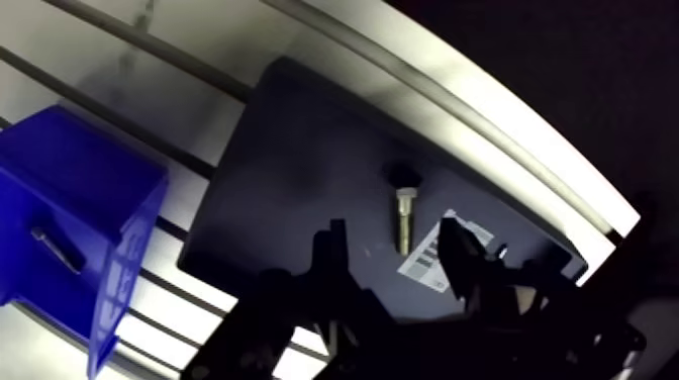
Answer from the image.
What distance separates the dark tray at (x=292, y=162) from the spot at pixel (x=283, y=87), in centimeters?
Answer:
3.9 centimetres.
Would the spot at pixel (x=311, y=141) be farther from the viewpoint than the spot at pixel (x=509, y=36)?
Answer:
No.
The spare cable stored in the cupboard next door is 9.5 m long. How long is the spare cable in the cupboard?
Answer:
The spare cable is 9.5 m long.
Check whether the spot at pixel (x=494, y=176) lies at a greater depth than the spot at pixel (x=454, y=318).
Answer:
No.
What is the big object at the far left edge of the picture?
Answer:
It is a blue plastic bin.
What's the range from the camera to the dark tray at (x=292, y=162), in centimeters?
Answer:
19.7 centimetres.
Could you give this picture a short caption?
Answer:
Gripper reaching toward a bolt
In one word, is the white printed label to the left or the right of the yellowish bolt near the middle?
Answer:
Right
